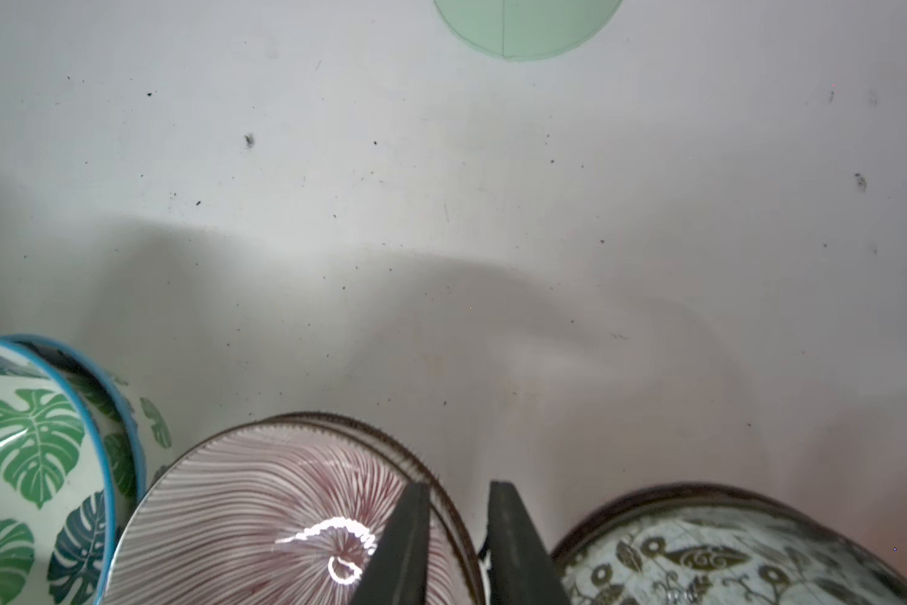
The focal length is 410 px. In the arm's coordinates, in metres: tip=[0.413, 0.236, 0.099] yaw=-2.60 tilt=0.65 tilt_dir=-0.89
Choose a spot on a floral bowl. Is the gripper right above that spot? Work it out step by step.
Floral bowl: pixel (718, 574)
Going straight down, the gripper lands at: (452, 505)
Gap right in the image ≈ 0.086 m
Gap up in the image ≈ -0.038 m
Image right, in the arm's axes = (cos(yaw), sin(yaw)) = (cos(-2.60), sin(-2.60)) = (-0.857, -0.516)
Image up, in the arm's axes = (-sin(yaw), cos(yaw)) = (0.516, -0.857)
Move = gap right · image right + gap up · image up = 0.086 · (-0.857, -0.516) + (-0.038) · (0.516, -0.857) = (-0.093, -0.012) m
Target = tip + move = (0.413, 0.236) + (-0.093, -0.012) = (0.320, 0.224) m
Length of the move = √((-0.093)² + (-0.012)²) = 0.094 m
Lined up (within 0.02 m)? 0.094 ≥ 0.02, so no
